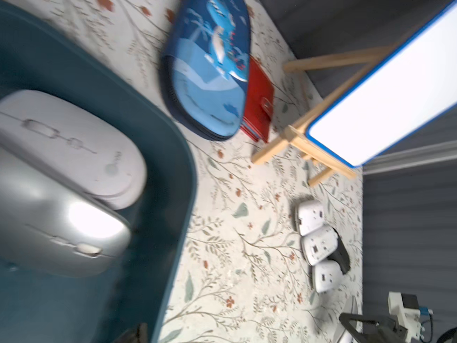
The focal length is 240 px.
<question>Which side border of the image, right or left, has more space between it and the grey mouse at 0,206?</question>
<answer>right</answer>
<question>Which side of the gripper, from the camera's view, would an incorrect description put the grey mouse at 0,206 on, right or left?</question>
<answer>right</answer>
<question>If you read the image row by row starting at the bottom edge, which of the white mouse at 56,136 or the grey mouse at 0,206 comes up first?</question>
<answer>the grey mouse</answer>
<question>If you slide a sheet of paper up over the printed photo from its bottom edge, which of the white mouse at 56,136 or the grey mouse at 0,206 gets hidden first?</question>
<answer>the grey mouse</answer>
